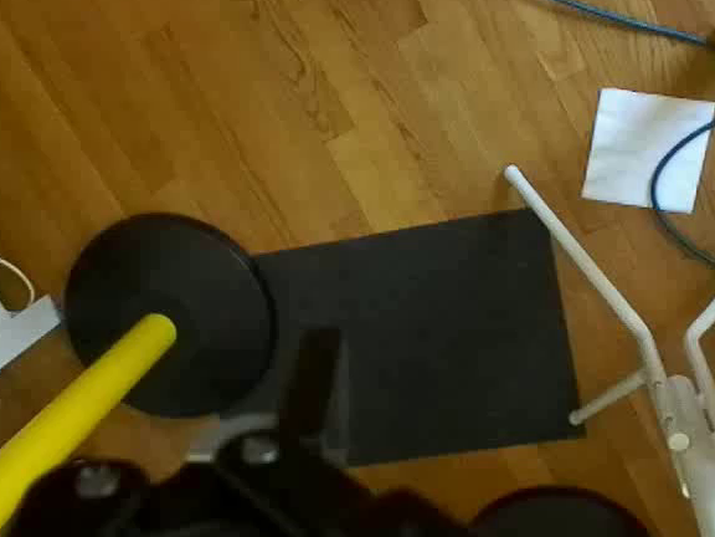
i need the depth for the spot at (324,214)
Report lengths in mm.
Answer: 1463
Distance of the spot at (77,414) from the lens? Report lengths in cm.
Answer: 123.2
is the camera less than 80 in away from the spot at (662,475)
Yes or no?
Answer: Yes
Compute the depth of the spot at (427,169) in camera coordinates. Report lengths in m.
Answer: 1.411
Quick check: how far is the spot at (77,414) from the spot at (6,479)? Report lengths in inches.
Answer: 6.7
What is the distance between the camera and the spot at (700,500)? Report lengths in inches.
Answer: 32.2
